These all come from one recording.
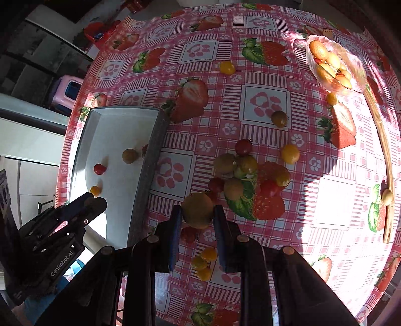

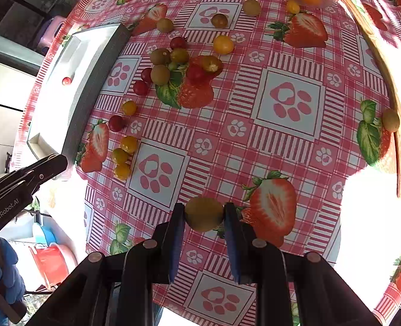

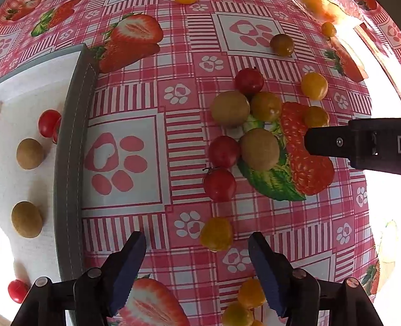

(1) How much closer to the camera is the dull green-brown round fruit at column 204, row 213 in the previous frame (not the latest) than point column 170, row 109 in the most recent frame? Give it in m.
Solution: 0.023m.
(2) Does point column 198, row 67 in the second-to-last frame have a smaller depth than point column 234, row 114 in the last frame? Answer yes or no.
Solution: No.
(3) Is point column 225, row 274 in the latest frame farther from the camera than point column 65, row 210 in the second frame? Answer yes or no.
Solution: No.
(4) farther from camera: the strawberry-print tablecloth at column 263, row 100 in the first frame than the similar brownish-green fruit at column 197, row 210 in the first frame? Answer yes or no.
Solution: Yes.
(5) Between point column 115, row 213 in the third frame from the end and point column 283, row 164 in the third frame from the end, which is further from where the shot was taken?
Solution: Point column 115, row 213 in the third frame from the end.
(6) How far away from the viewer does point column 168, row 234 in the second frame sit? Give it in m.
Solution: Roughly 0.083m.
